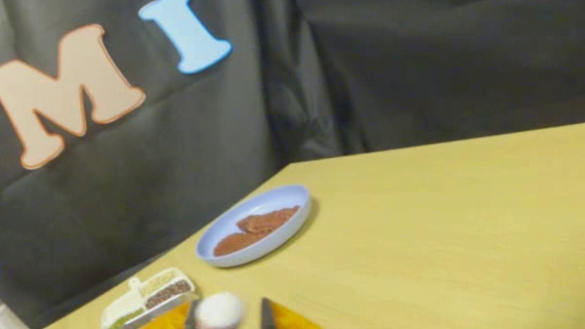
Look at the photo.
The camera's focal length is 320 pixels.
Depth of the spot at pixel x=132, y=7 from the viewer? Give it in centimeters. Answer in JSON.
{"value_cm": 72.7}

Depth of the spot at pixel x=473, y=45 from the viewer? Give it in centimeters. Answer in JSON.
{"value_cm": 68.6}

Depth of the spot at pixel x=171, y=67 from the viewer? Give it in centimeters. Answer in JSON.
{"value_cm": 77.2}

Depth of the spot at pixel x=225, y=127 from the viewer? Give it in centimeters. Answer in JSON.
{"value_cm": 81.8}

